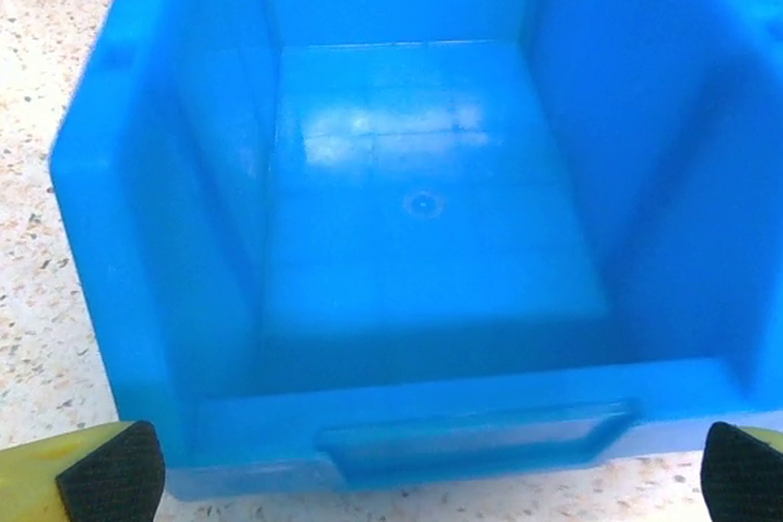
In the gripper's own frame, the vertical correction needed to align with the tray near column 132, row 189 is 1.4 inches up.
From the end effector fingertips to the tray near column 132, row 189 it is 2.8 inches.
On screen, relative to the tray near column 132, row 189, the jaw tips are lower.
